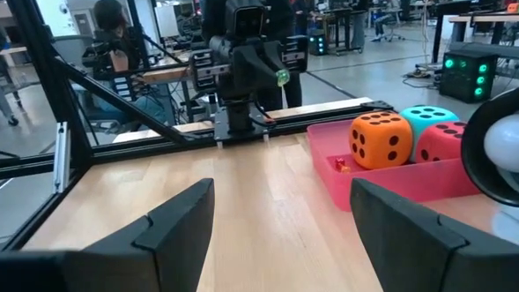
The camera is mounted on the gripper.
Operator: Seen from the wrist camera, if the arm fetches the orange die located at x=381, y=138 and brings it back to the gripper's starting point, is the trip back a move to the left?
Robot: yes
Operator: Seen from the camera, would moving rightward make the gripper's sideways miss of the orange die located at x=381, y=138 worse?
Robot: no
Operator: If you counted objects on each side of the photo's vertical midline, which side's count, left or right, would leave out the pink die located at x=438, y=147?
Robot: left
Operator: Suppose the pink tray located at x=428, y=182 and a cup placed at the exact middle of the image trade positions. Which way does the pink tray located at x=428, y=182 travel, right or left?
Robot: left
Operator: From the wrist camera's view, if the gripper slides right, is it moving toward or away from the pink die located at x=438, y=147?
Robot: toward
